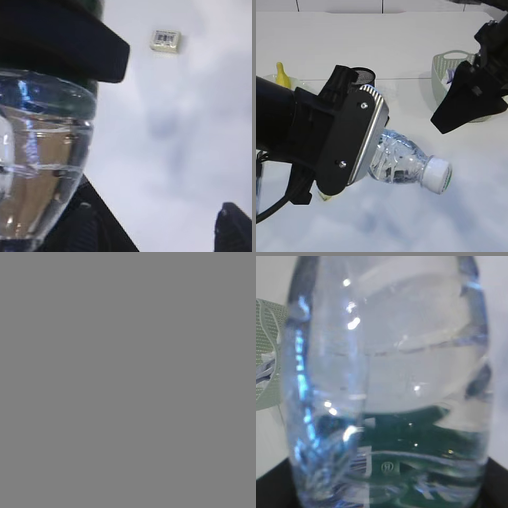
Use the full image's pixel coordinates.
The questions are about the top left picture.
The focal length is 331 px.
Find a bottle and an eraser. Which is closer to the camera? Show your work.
Bottle: at (21, 157), depth ≈ 13.0 cm
Eraser: at (166, 40), depth ≈ 38.0 cm
Compare the depths: 13.0 < 38.0
Answer: bottle
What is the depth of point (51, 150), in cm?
13.5
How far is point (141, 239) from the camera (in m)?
0.375
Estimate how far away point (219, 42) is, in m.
0.376
